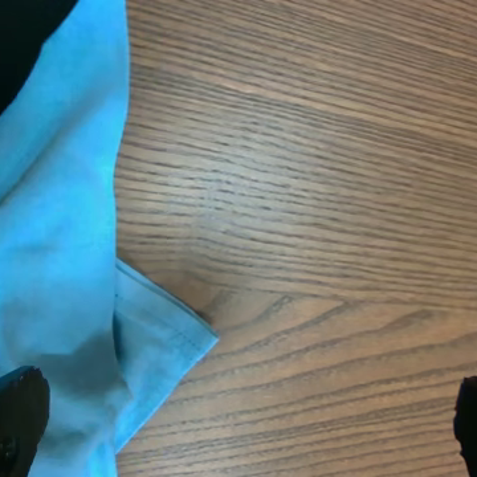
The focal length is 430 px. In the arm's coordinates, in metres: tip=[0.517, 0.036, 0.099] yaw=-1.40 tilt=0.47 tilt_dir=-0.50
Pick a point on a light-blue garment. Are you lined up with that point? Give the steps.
Light-blue garment: at (54, 309)
Where the gripper would land: (183, 292)
Offset right in the image ≈ -0.052 m
Offset up in the image ≈ -0.001 m
Image right, in the arm's axes = (cos(yaw), sin(yaw)) = (cos(-1.40), sin(-1.40)) = (0.170, -0.985)
Image up, in the arm's axes = (-sin(yaw), cos(yaw)) = (0.985, 0.170)
Move = offset right × image right + offset up × image up = -0.052 × (0.170, -0.985) + (-0.001) × (0.985, 0.170) = (-0.010, 0.051) m
New position = tip + move = (0.517, 0.036) + (-0.010, 0.051) = (0.507, 0.087) m
Distance to move = √((-0.010)² + 0.051²) = 0.052 m
Lined up (within 0.02 m)? 0.052 ≥ 0.02, so no
